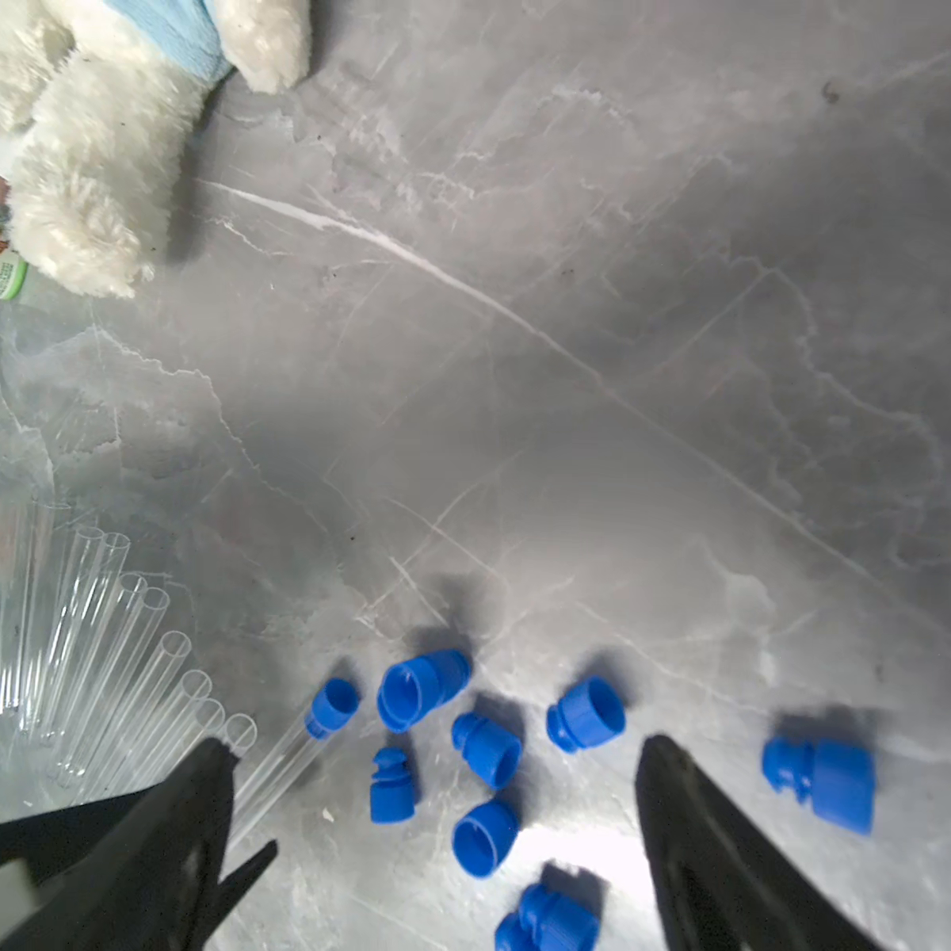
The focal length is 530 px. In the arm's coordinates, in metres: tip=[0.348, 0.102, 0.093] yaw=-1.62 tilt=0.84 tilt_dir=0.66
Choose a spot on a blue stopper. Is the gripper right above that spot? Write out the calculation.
Blue stopper: pixel (587, 718)
Going straight down, the gripper lands at: (570, 683)
Gap right in the image ~ 0.005 m
Gap up in the image ~ -0.007 m
Image right, in the arm's axes = (cos(yaw), sin(yaw)) = (cos(-1.62), sin(-1.62)) = (-0.049, -0.999)
Image up, in the arm's axes = (-sin(yaw), cos(yaw)) = (0.999, -0.049)
Move = gap right * image right + gap up * image up = 0.005 * (-0.049, -0.999) + (-0.007) * (0.999, -0.049) = (-0.007, -0.005) m
Target = tip + move = (0.348, 0.102) + (-0.007, -0.005) = (0.341, 0.097) m
Distance to move = sqrt((-0.007)**2 + (-0.005)**2) = 0.009 m
Lined up (within 0.02 m)? 0.009 < 0.02, so yes
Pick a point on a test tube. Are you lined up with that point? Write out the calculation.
Test tube: pixel (143, 602)
Going straight down, the gripper lands at: (570, 683)
Gap right in the image ~ -0.251 m
Gap up in the image ~ 0.004 m
Image right, in the arm's axes = (cos(yaw), sin(yaw)) = (cos(-1.62), sin(-1.62)) = (-0.049, -0.999)
Image up, in the arm's axes = (-sin(yaw), cos(yaw)) = (0.999, -0.049)
Move = gap right * image right + gap up * image up = -0.251 * (-0.049, -0.999) + 0.004 * (0.999, -0.049) = (0.016, 0.251) m
Target = tip + move = (0.348, 0.102) + (0.016, 0.251) = (0.364, 0.353) m
Distance to move = sqrt(0.016**2 + 0.251**2) = 0.252 m
Lined up (within 0.02 m)? 0.252 >= 0.02, so no
